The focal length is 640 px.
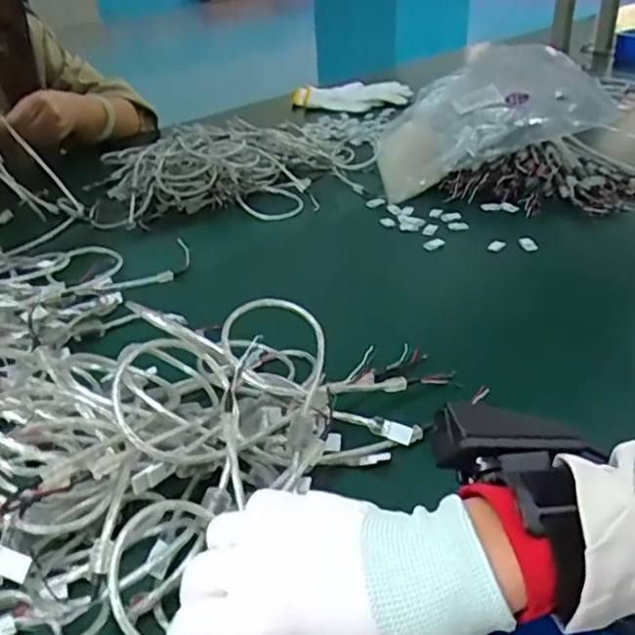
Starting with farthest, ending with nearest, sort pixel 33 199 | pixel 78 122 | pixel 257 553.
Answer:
pixel 78 122
pixel 33 199
pixel 257 553

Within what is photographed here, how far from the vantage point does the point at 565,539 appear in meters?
0.256

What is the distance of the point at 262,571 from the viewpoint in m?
0.281

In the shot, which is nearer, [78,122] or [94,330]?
[94,330]

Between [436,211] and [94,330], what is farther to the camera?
[436,211]

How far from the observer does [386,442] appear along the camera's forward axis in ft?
1.411

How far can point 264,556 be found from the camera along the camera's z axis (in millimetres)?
287

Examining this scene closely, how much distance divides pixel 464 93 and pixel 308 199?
280mm

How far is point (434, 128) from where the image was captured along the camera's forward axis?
0.858m

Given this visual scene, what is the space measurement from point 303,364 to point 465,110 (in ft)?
1.592

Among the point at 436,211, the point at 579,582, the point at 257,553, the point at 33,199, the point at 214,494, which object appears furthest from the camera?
the point at 33,199

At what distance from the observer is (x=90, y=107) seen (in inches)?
38.16

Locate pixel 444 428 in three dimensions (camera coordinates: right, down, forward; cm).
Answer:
(6.2, 5.4, 31.1)

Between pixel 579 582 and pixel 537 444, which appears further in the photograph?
pixel 537 444

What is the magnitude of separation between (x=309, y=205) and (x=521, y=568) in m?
0.602

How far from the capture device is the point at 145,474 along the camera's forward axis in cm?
36.2

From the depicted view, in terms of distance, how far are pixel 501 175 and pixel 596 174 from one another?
0.367 ft

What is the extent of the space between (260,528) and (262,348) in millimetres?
234

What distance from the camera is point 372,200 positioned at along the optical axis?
2.664ft

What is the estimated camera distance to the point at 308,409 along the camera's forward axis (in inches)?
16.95

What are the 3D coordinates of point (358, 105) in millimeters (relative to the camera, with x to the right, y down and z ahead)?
(75, -394, 1182)

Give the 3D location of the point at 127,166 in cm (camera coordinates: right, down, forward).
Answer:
(-28.0, -22.3, 94.1)

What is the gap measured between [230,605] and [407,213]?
0.568 meters
